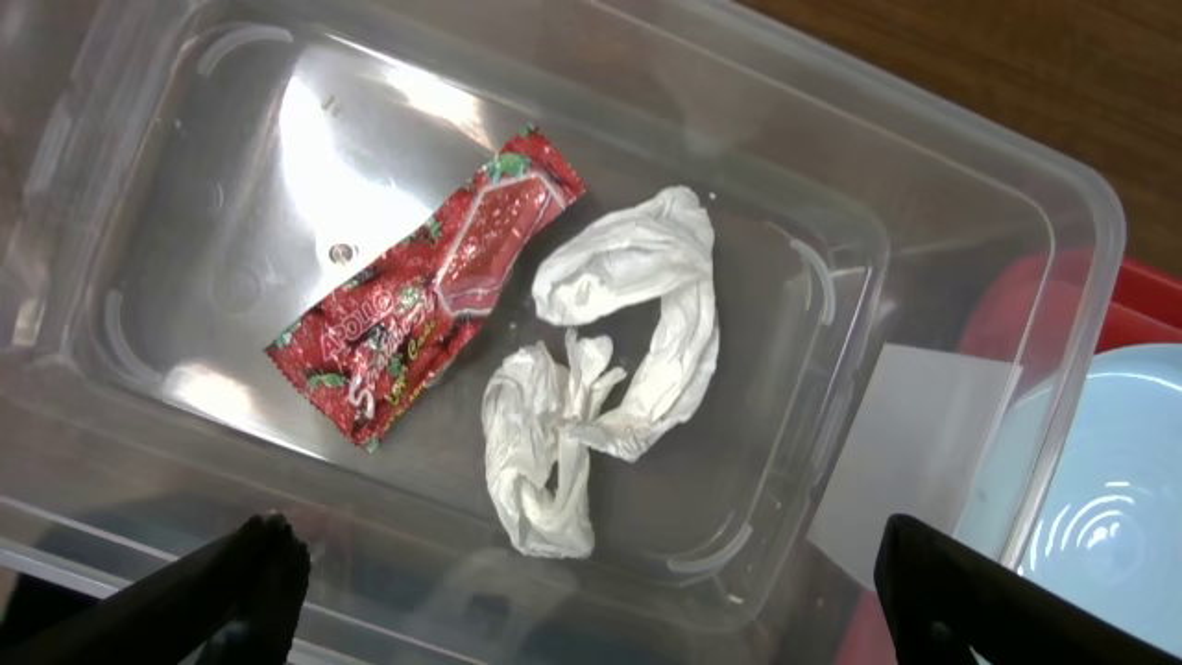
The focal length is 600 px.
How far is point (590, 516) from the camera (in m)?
0.245
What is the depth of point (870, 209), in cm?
23.8
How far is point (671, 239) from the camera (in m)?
0.224
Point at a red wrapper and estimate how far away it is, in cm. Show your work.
Position in the image: (366, 348)
Opposite edges: (313, 404), (560, 157)
Size in pixels = sqrt((560 - 313)^2 + (404 - 157)^2) = 349 px
True size: about 13.2 cm
Distance = focal length * true size / size in pixels = 600 * 13.2 / 349 = 22.7 cm
